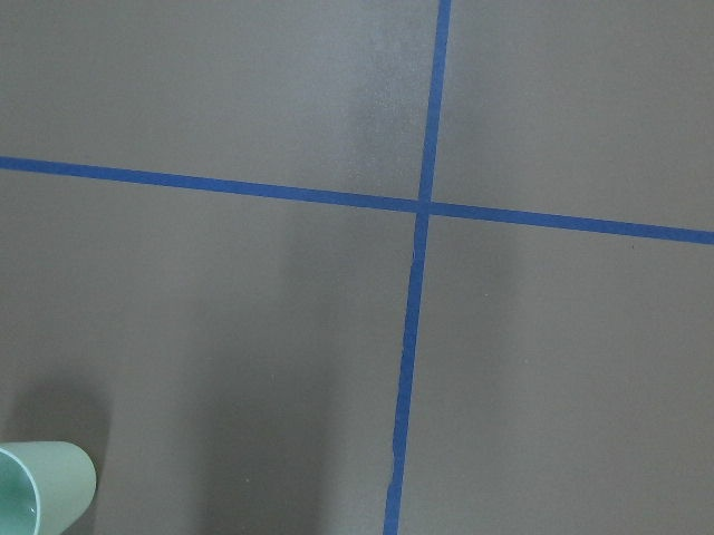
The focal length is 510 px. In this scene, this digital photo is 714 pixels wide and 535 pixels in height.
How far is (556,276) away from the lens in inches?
15.43

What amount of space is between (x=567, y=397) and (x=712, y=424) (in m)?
0.107

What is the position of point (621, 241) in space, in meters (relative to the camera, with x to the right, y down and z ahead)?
(0.204, -0.019, 0.396)

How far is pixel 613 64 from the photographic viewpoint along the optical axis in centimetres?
42.0

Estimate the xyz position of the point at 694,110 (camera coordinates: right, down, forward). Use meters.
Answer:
(0.271, -0.125, 0.412)

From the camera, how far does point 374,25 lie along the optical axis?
42.9cm

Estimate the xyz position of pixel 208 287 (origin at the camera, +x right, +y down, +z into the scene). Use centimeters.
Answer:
(-11.4, 1.6, 39.3)

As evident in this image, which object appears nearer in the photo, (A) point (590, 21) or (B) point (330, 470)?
(B) point (330, 470)

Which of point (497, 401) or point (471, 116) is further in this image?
point (471, 116)

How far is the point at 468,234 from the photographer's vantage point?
39.8 cm

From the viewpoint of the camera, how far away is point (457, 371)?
0.380 metres

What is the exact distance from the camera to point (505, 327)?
0.386 m

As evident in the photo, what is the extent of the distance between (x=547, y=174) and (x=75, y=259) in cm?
37.3

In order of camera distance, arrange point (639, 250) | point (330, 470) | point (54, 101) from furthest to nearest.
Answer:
1. point (54, 101)
2. point (639, 250)
3. point (330, 470)

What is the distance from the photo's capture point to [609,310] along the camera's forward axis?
15.24 inches

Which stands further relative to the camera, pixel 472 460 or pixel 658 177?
pixel 658 177

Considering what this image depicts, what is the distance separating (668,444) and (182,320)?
1.208 feet

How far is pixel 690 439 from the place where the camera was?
0.371 metres

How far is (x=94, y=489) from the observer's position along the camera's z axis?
36.1 cm

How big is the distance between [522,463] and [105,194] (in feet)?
1.234

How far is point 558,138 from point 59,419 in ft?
1.431

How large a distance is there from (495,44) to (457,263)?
0.188m

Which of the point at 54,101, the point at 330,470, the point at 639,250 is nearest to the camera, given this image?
the point at 330,470
